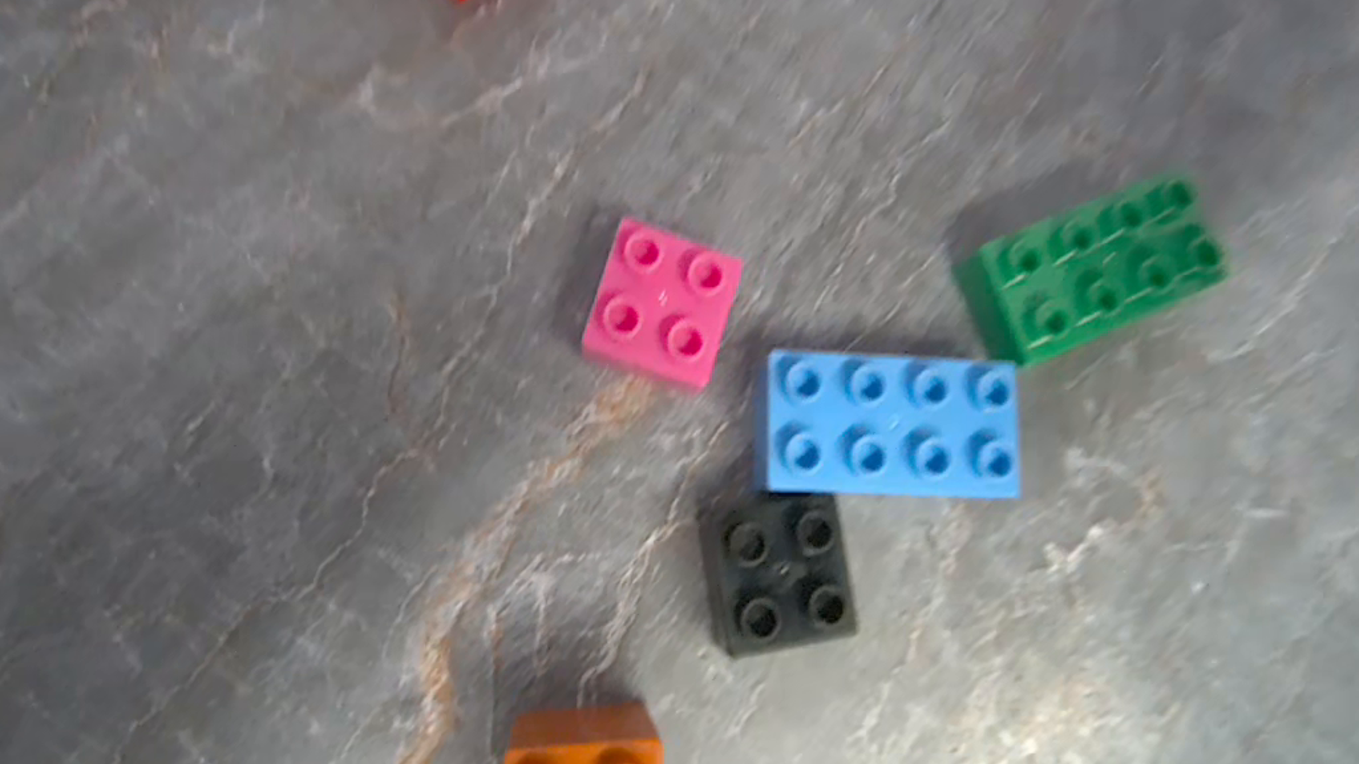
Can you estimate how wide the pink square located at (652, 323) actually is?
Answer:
32mm
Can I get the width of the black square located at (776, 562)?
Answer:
33mm
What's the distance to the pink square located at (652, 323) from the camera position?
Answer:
216mm
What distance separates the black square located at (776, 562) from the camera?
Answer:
212mm
